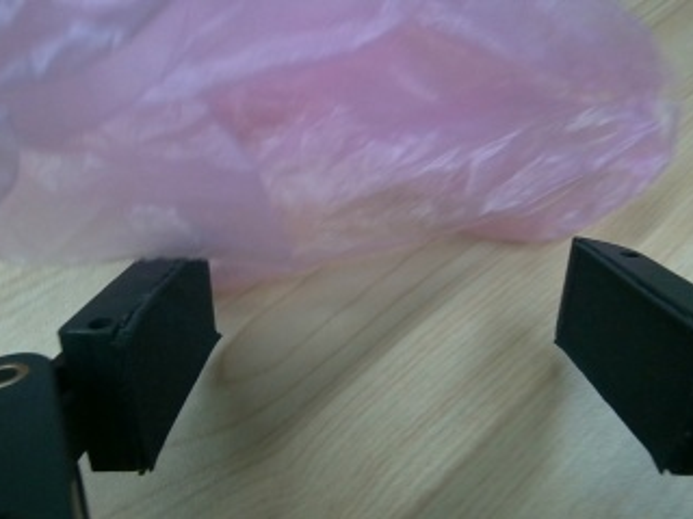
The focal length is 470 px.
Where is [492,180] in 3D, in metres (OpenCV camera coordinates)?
(0.029, -0.016, 0.093)

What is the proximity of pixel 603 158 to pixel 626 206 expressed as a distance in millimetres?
38

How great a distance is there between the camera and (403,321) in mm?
112

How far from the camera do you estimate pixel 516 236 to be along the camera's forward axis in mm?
119

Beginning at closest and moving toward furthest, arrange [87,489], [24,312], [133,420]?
[133,420], [87,489], [24,312]

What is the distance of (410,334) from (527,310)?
0.029m

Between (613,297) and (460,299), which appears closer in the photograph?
(613,297)

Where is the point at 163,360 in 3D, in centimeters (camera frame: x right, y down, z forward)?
(-2.9, 1.6, 7.5)

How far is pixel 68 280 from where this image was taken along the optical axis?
10.2 centimetres

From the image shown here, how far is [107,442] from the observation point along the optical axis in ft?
0.222

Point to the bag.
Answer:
[304, 120]

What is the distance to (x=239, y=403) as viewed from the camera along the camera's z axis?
10.4 cm

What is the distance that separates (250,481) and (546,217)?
8.7cm

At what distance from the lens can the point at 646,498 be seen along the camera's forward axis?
0.307ft

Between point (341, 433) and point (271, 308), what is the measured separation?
3.3 cm

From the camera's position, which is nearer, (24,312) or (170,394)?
(170,394)

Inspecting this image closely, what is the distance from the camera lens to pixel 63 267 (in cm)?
10.2

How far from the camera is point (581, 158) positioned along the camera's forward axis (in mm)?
94
